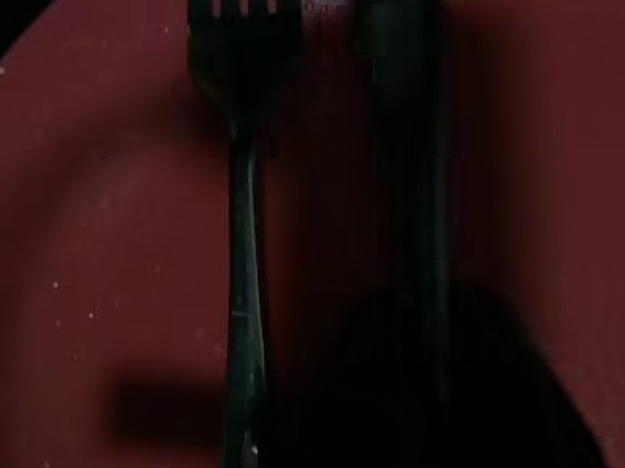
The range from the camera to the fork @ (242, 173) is 115mm.
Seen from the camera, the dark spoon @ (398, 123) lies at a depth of 106mm.
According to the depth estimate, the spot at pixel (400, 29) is 110mm from the camera.
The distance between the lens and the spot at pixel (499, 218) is 114mm.
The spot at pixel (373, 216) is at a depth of 110mm.
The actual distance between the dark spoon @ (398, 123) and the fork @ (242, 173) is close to 29mm.
